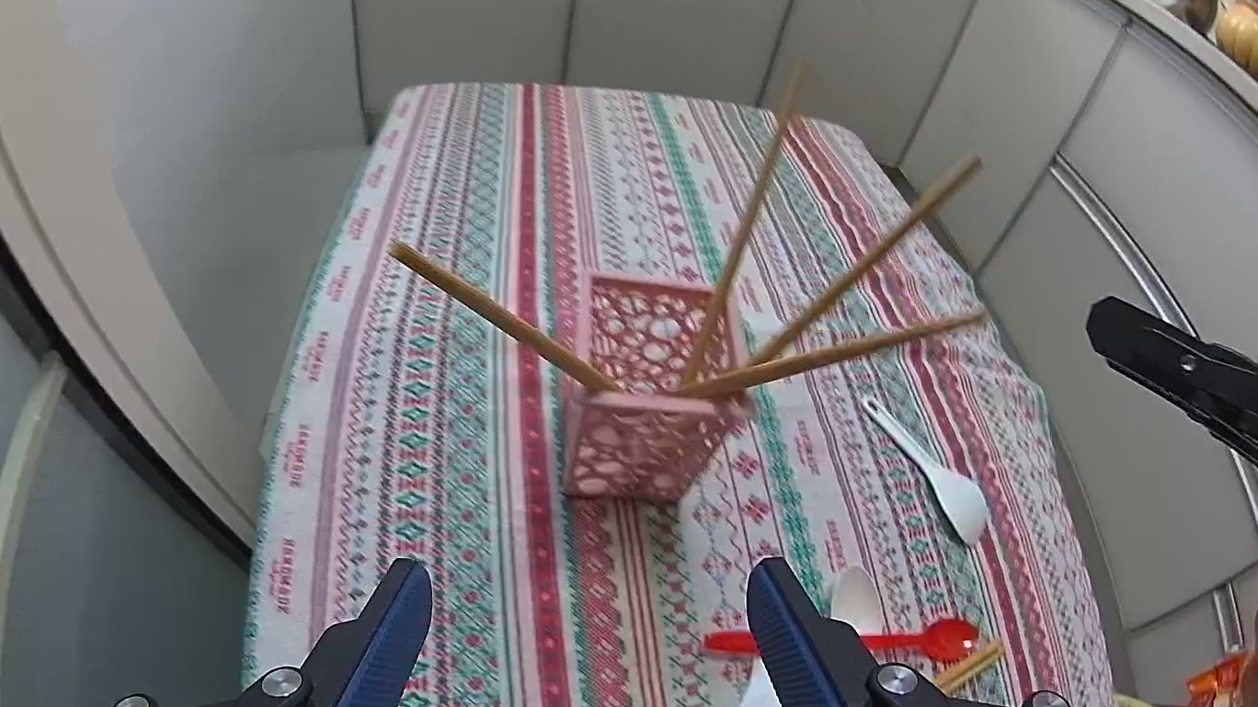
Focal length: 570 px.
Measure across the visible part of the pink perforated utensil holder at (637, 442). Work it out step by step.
Physical size ≈ 11.6 cm
Edge pixels: (649, 498), (673, 280)
Size in the image = √((673 - 649)² + (498 - 280)²) = 219 px
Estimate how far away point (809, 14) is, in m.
0.817
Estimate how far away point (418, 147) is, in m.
0.483
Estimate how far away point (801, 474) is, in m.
0.339
